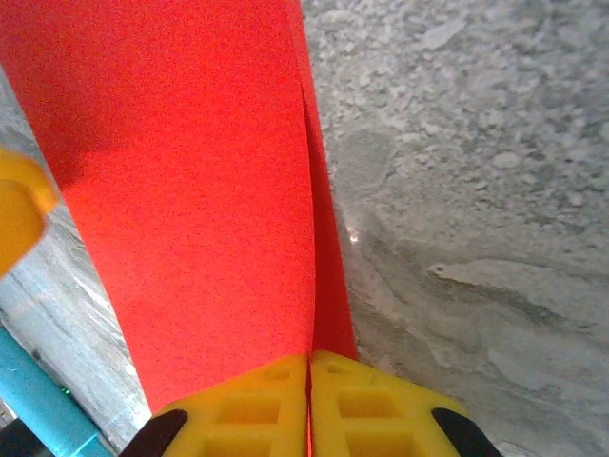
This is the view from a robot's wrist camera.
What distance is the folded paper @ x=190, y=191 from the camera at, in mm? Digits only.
94
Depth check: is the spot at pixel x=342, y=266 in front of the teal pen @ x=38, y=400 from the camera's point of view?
Yes.
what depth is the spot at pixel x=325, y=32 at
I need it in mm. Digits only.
62
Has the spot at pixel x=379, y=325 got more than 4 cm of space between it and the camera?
Yes.
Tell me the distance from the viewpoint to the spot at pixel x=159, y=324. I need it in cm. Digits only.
13.5
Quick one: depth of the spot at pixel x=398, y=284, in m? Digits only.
0.076
